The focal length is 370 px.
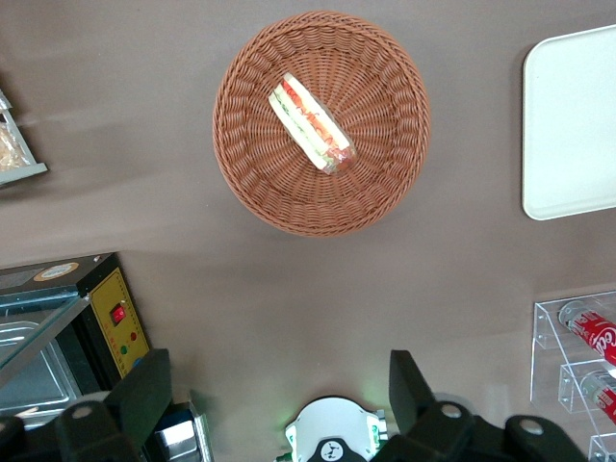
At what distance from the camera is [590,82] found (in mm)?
533

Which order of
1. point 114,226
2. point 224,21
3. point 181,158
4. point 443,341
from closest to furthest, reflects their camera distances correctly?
1. point 224,21
2. point 181,158
3. point 114,226
4. point 443,341

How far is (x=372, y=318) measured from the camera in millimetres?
670

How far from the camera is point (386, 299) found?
657 millimetres

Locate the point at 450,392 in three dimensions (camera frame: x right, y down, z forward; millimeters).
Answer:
(276, 307, 730)

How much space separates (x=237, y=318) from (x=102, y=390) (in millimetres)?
228

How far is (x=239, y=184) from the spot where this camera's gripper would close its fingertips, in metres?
0.395

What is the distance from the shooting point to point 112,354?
0.561 m

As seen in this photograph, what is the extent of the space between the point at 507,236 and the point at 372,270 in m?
0.229

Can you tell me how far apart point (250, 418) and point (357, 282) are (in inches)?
14.47

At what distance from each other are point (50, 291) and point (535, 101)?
73.4 cm

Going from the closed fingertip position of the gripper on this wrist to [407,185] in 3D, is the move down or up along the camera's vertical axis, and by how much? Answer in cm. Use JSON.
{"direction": "up", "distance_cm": 12.4}

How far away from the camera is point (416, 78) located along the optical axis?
1.558 ft

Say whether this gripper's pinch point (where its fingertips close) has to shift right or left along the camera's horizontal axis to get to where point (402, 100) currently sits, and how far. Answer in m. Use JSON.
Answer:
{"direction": "right", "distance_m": 0.138}

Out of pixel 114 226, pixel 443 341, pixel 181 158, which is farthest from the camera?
pixel 443 341

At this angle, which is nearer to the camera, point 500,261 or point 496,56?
point 496,56

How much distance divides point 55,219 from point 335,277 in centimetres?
46.8

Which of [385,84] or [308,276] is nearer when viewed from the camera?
[385,84]

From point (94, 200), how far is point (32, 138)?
122 mm

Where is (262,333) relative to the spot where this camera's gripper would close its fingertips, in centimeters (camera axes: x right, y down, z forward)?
(-7.6, 12.5, 51.6)

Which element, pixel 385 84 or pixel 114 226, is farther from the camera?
pixel 114 226

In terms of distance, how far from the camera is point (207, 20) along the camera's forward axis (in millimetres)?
503

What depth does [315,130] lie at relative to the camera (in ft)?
1.480

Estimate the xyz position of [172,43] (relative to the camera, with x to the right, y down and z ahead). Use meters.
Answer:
(-0.191, -0.266, 0.512)

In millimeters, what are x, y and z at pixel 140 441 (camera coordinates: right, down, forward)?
(-56, 67, 122)

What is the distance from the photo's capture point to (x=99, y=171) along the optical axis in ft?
1.881

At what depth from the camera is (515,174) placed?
1.903ft
